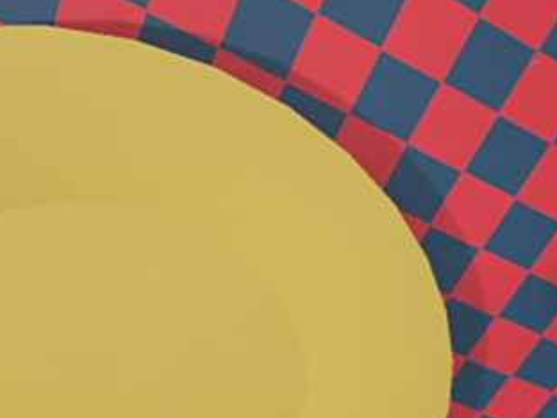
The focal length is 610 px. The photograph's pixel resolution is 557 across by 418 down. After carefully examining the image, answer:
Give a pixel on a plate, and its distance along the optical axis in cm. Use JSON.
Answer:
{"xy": [97, 317], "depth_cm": 22.6}

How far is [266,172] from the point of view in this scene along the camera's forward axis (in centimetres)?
19.4

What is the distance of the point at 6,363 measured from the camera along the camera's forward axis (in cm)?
23.6

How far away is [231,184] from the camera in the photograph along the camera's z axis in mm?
198

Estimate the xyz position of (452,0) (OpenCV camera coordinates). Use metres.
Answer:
(0.052, -0.061, 0.185)

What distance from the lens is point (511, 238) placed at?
21.3 cm

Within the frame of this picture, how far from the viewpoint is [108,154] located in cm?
19.7

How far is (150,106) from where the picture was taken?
18.7 cm

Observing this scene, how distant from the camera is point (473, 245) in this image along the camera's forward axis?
214 mm

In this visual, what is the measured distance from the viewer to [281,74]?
195 millimetres
